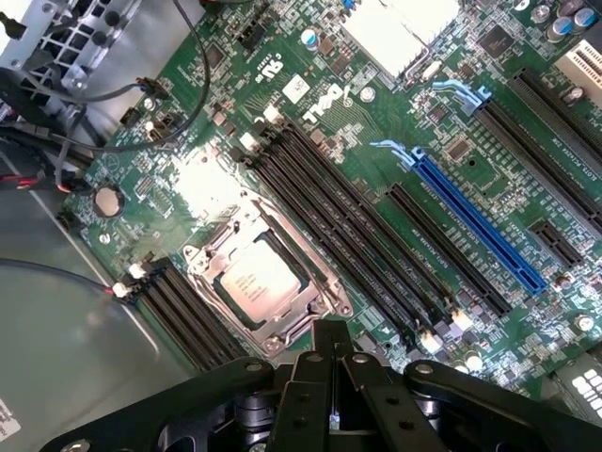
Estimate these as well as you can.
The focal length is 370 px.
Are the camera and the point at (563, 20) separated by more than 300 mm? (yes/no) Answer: No
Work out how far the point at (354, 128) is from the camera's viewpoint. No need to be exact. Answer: 208 mm
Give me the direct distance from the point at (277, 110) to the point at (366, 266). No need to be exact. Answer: 100 mm
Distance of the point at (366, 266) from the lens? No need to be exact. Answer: 212 mm
